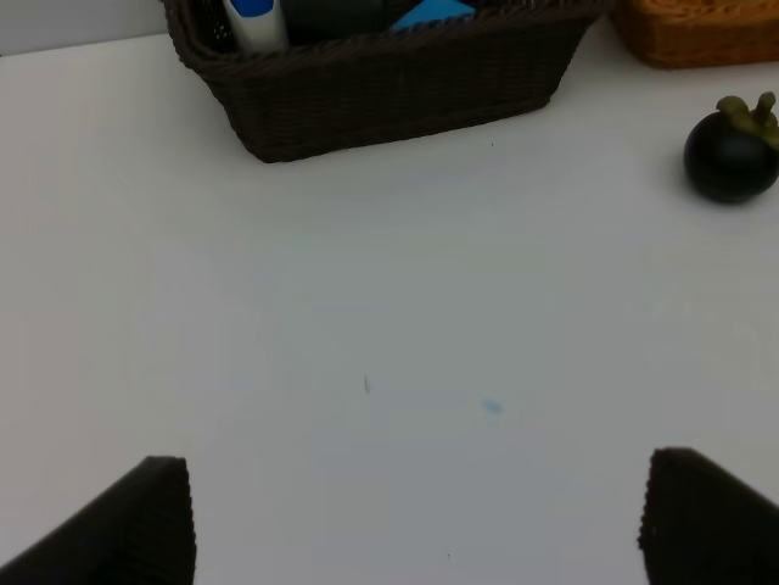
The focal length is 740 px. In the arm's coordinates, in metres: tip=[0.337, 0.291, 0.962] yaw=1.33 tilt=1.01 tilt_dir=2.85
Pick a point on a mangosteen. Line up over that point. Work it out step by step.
Mangosteen: pixel (730, 151)
Going straight down, the gripper lands: below the picture
Error right in the picture ~ 0.225 m
Error up in the picture ~ 0.294 m
Picture right, in the arm's axes = (cos(yaw), sin(yaw)) = (cos(1.33), sin(1.33)) = (0.238, 0.971)
Picture up, in the arm's axes = (-sin(yaw), cos(yaw)) = (-0.971, 0.238)
Move = error right * picture right + error up * picture up = 0.225 * (0.238, 0.971) + 0.294 * (-0.971, 0.238) = (-0.232, 0.288) m
Goal = tip + move = (0.337, 0.291) + (-0.232, 0.288) = (0.105, 0.579) m
Distance to move = sqrt((-0.232)**2 + 0.288**2) = 0.370 m
Lined up before moving (within 0.02 m)? 0.370 >= 0.02, so no
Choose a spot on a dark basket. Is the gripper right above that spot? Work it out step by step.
Dark basket: pixel (390, 85)
Going straight down, the gripper lands: below the picture
Error right in the picture ~ 0.011 m
Error up in the picture ~ 0.340 m
Picture right, in the arm's axes = (cos(yaw), sin(yaw)) = (cos(1.33), sin(1.33)) = (0.238, 0.971)
Picture up, in the arm's axes = (-sin(yaw), cos(yaw)) = (-0.971, 0.238)
Move = error right * picture right + error up * picture up = 0.011 * (0.238, 0.971) + 0.340 * (-0.971, 0.238) = (-0.328, 0.092) m
Goal = tip + move = (0.337, 0.291) + (-0.328, 0.092) = (0.009, 0.383) m
Distance to move = sqrt((-0.328)**2 + 0.092**2) = 0.341 m
Lined up (within 0.02 m)? 0.341 >= 0.02, so no
